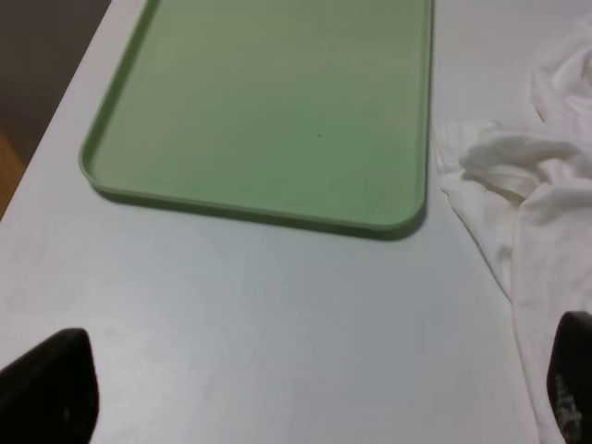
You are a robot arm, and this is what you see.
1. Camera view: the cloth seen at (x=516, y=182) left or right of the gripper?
right
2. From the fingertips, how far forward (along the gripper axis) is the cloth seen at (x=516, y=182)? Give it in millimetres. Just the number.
292
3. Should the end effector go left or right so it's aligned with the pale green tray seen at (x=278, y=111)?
left
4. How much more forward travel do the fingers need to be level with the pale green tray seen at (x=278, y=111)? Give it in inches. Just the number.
14
